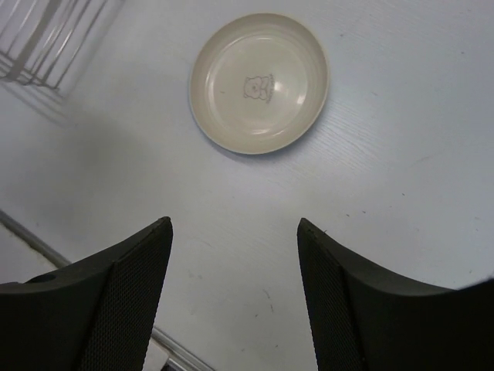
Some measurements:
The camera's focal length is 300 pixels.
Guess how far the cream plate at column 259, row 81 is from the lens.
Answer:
Approx. 44.8 cm.
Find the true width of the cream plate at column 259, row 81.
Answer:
Approx. 19.9 cm.
